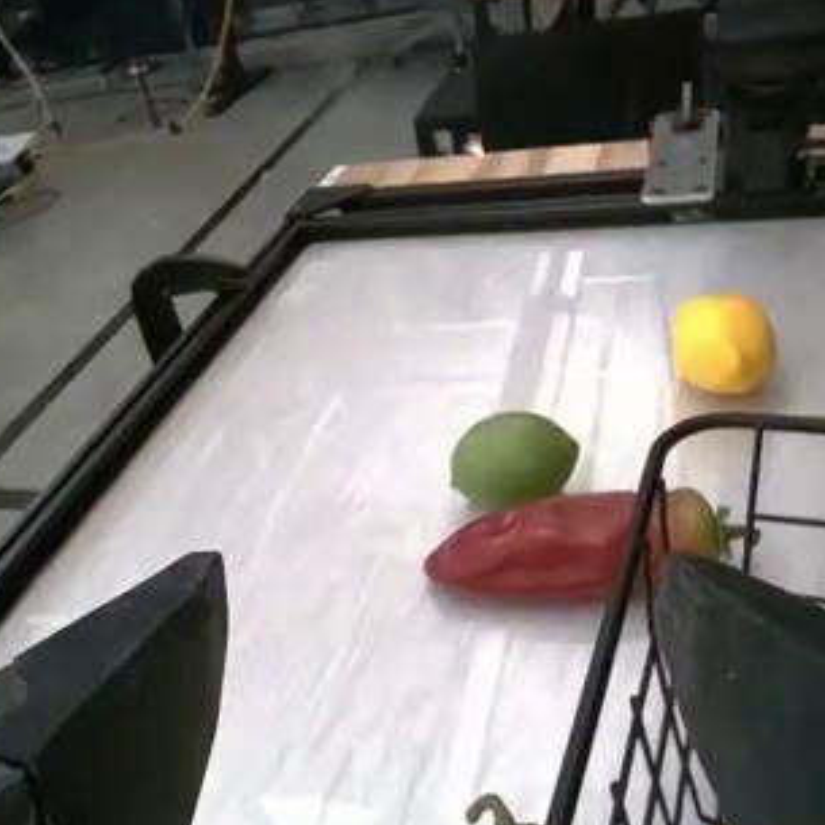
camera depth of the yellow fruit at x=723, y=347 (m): 0.45
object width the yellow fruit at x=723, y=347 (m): 0.05
